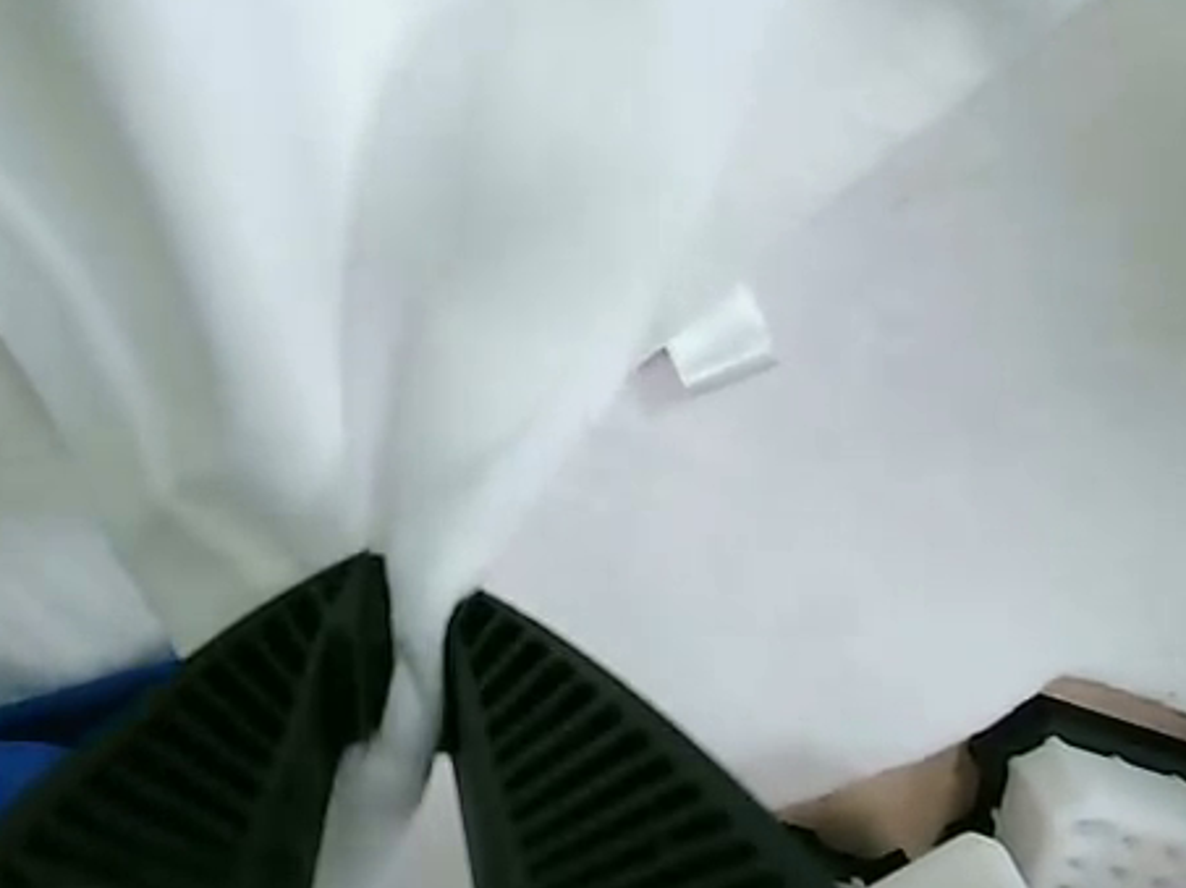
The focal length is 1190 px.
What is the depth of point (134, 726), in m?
0.103
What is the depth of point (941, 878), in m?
0.204
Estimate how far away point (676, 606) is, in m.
0.193
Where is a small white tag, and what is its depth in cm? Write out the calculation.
Position in the image: (721, 347)
Endpoints: (674, 366), (766, 320)
Apparent span = sqrt((766 - 674)^2 + (366 - 320)^2) = 103 px
Physical span ≈ 1.4 cm
Distance = focal length * physical span / apparent span = 1190 * 1.4 / 103 = 16.2 cm
